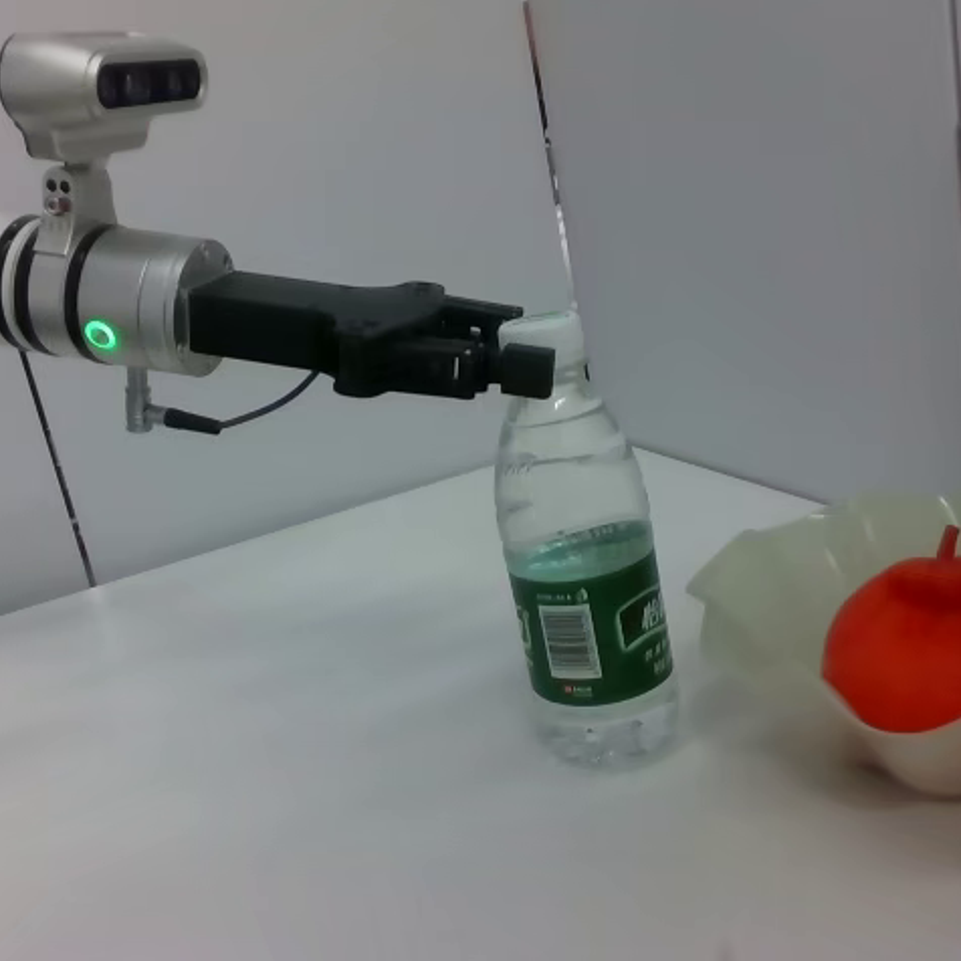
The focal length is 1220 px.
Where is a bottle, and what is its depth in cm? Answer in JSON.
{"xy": [572, 507], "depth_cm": 45.9}
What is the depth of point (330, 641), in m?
0.685
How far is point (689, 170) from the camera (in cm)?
76.9
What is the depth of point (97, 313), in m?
0.487
